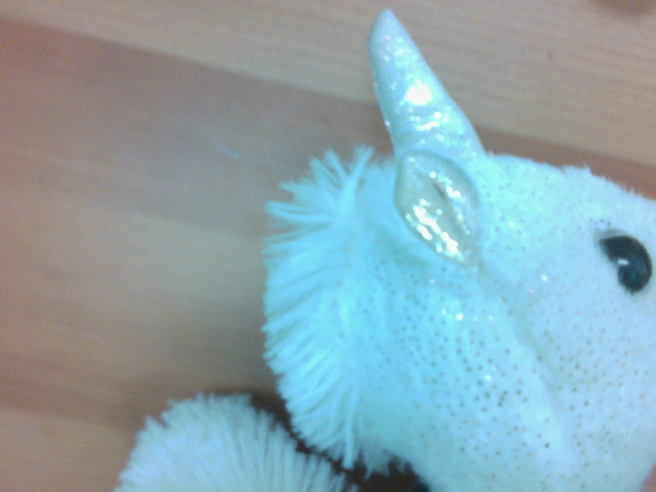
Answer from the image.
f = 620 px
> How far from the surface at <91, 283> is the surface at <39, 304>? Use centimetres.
1.8 centimetres
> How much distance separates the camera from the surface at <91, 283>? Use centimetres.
20.2 centimetres
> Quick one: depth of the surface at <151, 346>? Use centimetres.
20.2 centimetres
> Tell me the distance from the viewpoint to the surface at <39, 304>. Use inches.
7.9 inches
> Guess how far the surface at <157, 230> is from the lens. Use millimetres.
203 millimetres
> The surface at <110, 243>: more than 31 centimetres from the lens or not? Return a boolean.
False
